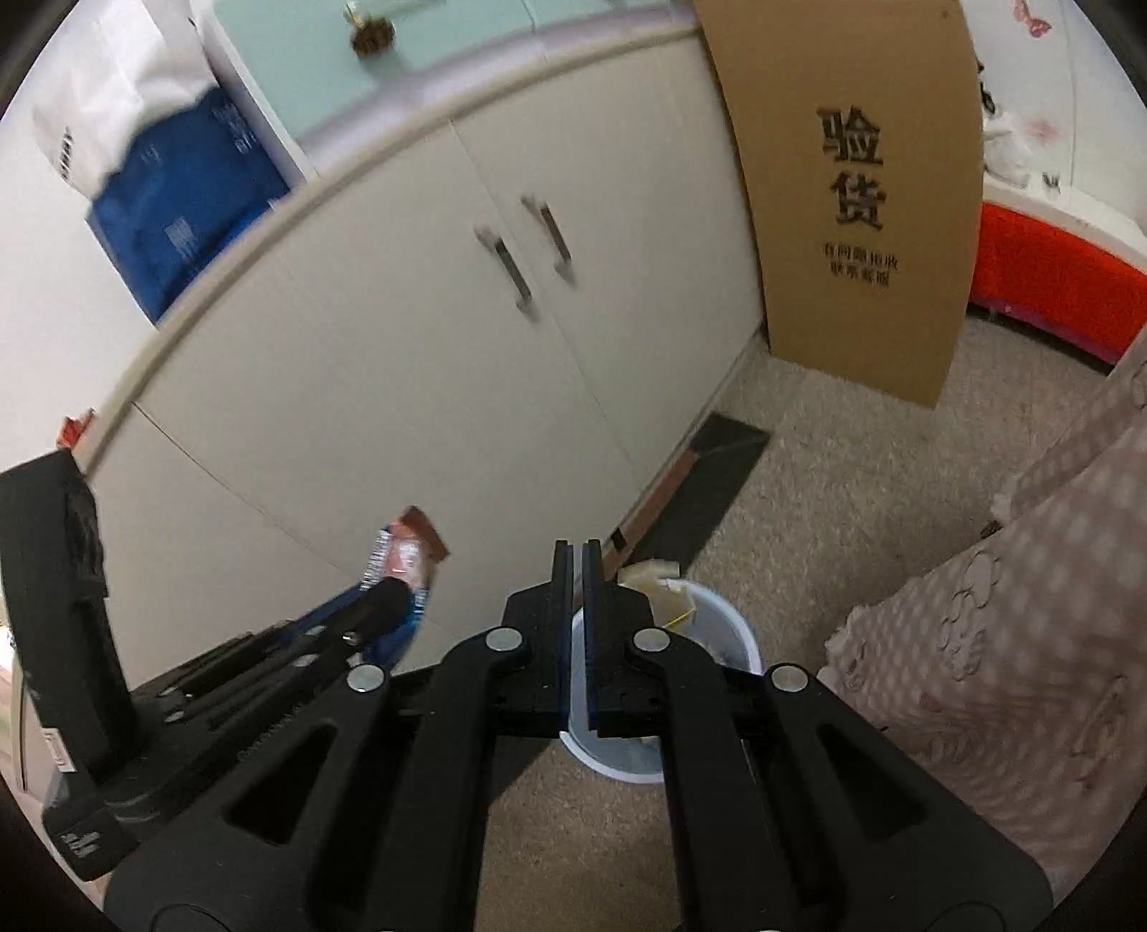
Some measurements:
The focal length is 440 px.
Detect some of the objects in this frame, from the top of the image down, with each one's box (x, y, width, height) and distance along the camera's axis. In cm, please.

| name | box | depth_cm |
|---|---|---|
| white cabinet | [455, 40, 306, 448] | 49.5 |
| white cabinet | [139, 127, 499, 510] | 37.5 |
| white trash bin | [561, 581, 202, 203] | 49.2 |

